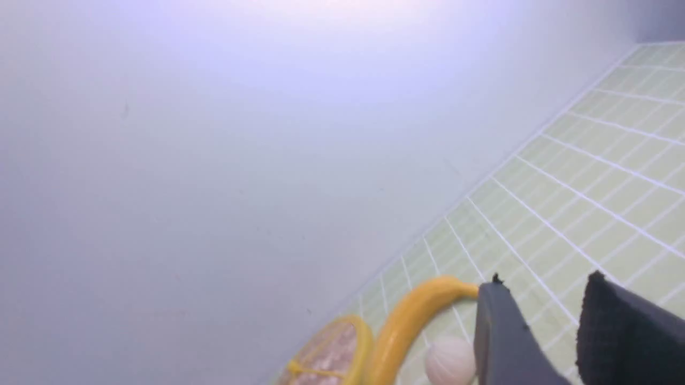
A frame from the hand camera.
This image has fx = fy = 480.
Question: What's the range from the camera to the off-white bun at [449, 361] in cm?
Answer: 47.5 cm

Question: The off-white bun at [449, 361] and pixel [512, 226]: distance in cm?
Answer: 22.5 cm

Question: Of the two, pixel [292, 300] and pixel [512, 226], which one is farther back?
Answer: pixel [292, 300]

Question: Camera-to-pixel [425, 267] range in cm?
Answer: 72.7 cm

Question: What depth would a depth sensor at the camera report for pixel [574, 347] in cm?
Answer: 41.3 cm

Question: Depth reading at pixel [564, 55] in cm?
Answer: 73.0 cm

